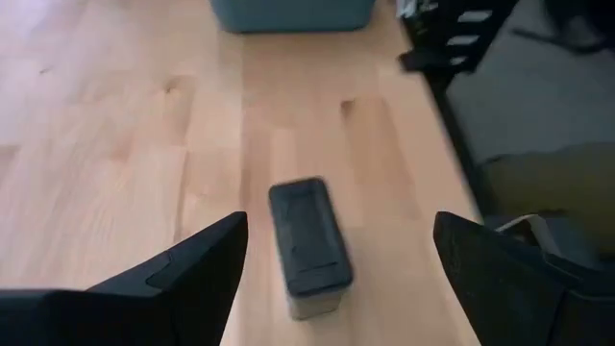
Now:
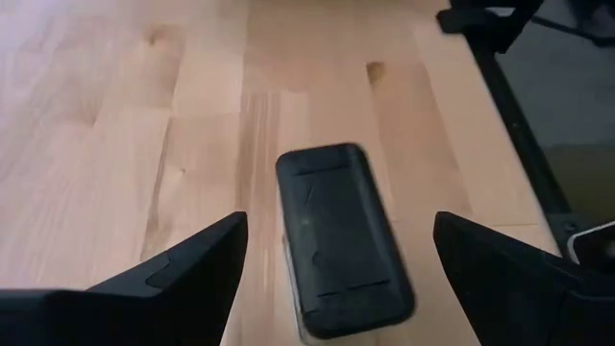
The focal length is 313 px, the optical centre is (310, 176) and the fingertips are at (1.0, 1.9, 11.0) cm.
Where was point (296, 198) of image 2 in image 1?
[282, 215]
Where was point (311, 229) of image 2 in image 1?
[290, 233]
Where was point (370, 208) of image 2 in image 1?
[327, 218]
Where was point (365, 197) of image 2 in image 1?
[324, 211]
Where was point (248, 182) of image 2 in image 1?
[249, 202]
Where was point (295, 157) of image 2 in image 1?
[280, 188]
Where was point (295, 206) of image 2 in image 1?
[281, 220]
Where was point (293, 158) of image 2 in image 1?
[279, 188]
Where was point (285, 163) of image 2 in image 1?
[274, 192]
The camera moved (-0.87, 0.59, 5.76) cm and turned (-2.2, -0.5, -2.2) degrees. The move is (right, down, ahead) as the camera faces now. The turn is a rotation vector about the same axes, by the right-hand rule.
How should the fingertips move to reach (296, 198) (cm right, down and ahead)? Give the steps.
Same point in image 1: (282, 215)
Lens distortion: small, but there's too little parallax to triangulate reliably
Estimated depth: about 9.1 cm
Right of the camera = (x - centre x) * depth / focal length = (296 - 310) * 9.1 / 313 = -0.4 cm
Down from the camera = (y - centre y) * depth / focal length = (198 - 176) * 9.1 / 313 = 0.6 cm
Offset = (right, down, depth) - fingertips = (-0.4, 0.6, 9.1) - (1.0, 1.9, 11.0) = (-1.4, -1.3, -1.9) cm
Is that point where the fingertips would close? no
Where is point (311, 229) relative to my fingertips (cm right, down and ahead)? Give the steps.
Same point in image 1: (290, 233)
Lens distortion: small
Without the rotation = (290, 233) rotated by (2.2, 0.5, 2.2) degrees = (291, 220)
Parallax in x = 291 - 311 = -20 px
Pixels from centre = 291 - 310 = -19 px
Depth = (focal length * move right - pixels from centre * move ahead) / parallax = (313 * (-0.87) - (-19) * 5.76) / (-20) = (-272.31 - (-109.44)) / (-20) = -162.87 / (-20) = 8.1 cm
Right of the camera = (x - centre x) * depth / focal length = (311 - 310) * 8.1 / 313 = 0.0 cm
Down from the camera = (y - centre y) * depth / focal length = (229 - 176) * 8.1 / 313 = 1.4 cm
Offset = (right, down, depth) - fingertips = (0.0, 1.4, 8.1) - (1.0, 1.9, 11.0) = (-1.0, -0.5, -2.9) cm
Is that point where the fingertips would close? maybe
